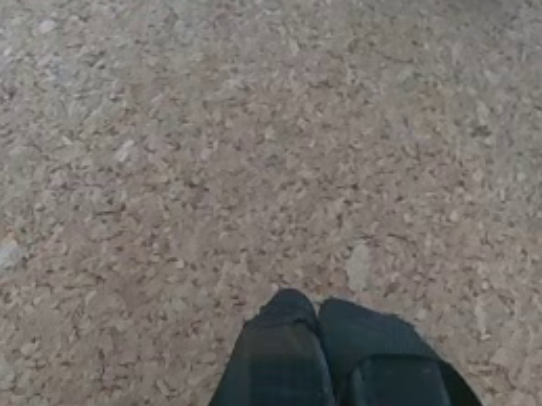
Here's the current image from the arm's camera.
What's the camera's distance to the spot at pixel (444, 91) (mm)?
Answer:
Maybe 139 mm.
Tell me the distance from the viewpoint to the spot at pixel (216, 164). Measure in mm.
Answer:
Depth: 126 mm.
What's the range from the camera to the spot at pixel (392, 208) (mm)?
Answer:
121 mm, roughly.
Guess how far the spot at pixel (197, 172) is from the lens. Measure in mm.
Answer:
Depth: 125 mm.
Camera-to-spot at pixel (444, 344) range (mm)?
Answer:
Around 106 mm.
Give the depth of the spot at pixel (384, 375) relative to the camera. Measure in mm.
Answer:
The spot at pixel (384, 375) sits about 79 mm away.
